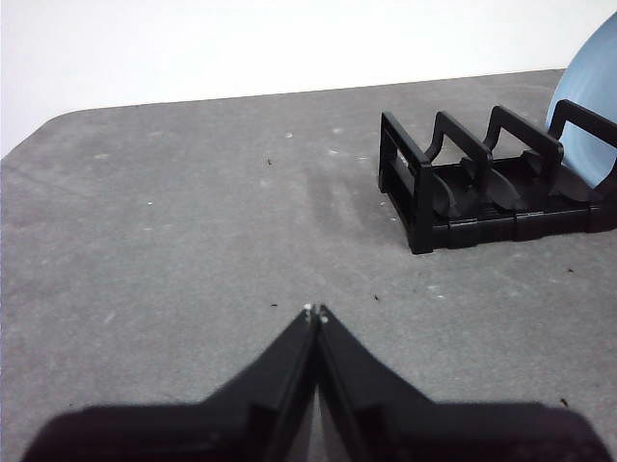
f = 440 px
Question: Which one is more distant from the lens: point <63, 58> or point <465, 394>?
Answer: Out of point <63, 58> and point <465, 394>, the one further from the camera is point <63, 58>.

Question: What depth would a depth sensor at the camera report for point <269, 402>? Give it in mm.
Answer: Relative to the camera, point <269, 402> sits at a depth of 78 millimetres.

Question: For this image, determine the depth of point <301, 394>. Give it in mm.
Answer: Point <301, 394> has a depth from the camera of 96 millimetres.

